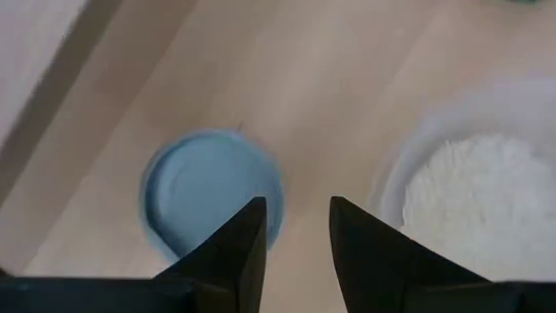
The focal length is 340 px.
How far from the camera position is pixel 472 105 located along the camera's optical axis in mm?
212

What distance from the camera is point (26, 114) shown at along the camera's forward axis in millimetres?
83

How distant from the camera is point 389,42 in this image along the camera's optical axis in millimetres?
219

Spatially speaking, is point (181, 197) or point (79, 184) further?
point (79, 184)

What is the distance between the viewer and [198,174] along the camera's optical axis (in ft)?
0.48

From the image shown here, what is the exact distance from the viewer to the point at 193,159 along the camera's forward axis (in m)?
0.15

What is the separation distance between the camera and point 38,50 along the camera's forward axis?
0.08m

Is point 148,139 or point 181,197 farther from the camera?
point 148,139

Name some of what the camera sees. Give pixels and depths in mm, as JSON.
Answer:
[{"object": "blue-topped can", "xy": [208, 191], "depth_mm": 146}]

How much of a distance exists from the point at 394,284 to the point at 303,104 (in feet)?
0.55

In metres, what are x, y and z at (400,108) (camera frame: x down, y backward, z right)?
(-0.031, -0.219, 0.079)

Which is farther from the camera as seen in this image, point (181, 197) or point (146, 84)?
point (146, 84)

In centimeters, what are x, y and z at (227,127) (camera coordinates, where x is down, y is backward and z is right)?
(-1.9, -22.2, -3.3)

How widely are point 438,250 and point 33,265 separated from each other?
26.8 centimetres

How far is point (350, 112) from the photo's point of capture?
22.0 cm

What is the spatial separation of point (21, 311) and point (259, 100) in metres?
0.20

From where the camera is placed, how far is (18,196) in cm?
22.4

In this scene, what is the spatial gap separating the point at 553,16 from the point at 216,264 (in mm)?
264
